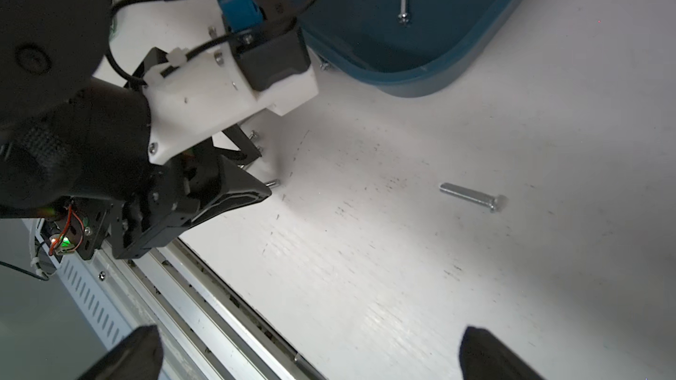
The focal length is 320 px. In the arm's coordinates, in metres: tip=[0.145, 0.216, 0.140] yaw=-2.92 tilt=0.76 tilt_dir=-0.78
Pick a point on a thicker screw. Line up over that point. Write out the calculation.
Thicker screw: pixel (470, 196)
Going straight down, the gripper lands at: (397, 275)
Error right in the picture ≈ 0.047 m
Error up in the picture ≈ 0.048 m
Picture right, in the arm's axes = (cos(yaw), sin(yaw)) = (cos(-2.92), sin(-2.92)) = (-0.976, -0.220)
Picture up, in the arm's axes = (-sin(yaw), cos(yaw)) = (0.220, -0.976)
Move = error right × picture right + error up × picture up = 0.047 × (-0.976, -0.220) + 0.048 × (0.220, -0.976) = (-0.035, -0.057) m
Goal = tip + move = (0.145, 0.216) + (-0.035, -0.057) = (0.110, 0.159) m
Distance to move = √((-0.035)² + (-0.057)²) = 0.067 m
Lined up before the move (within 0.02 m)? 0.067 ≥ 0.02, so no
